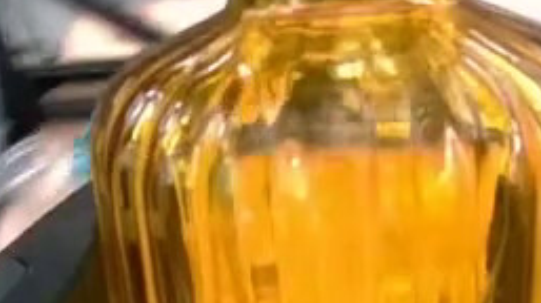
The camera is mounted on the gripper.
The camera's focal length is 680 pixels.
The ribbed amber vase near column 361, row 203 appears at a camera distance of 72 millimeters.
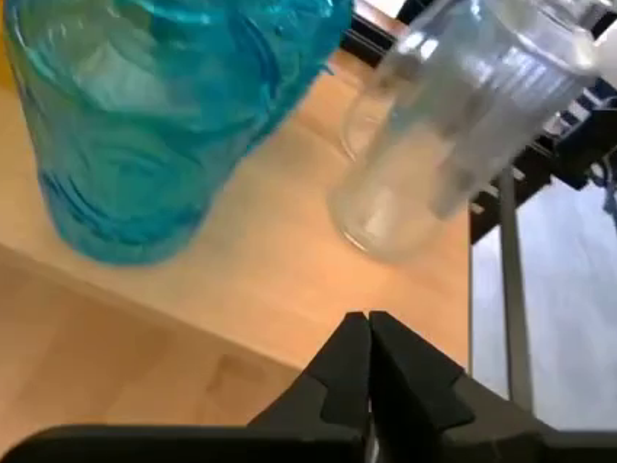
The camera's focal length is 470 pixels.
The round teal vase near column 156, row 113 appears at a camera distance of 113 millimeters.
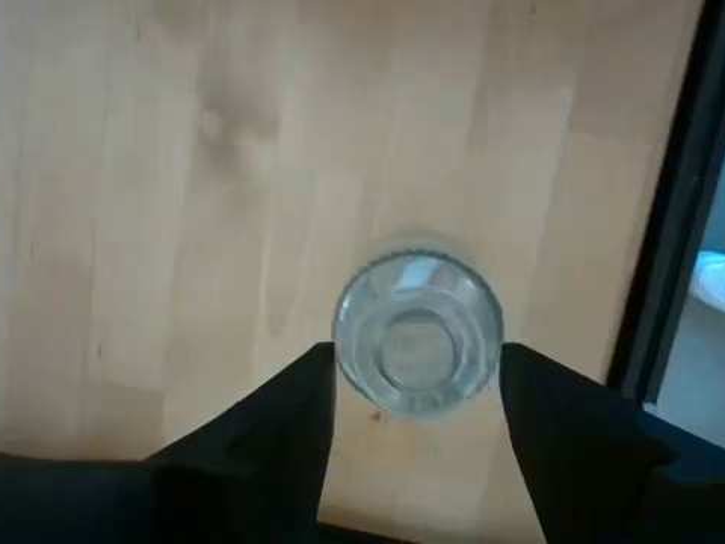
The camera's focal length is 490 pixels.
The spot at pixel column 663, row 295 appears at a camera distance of 246 millimeters.
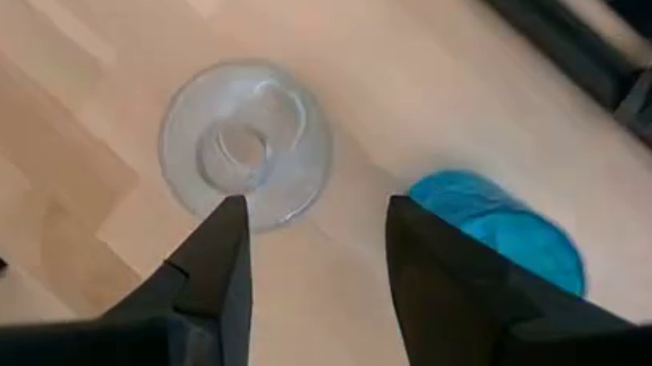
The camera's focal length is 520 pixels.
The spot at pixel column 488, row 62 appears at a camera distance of 277 millimeters.
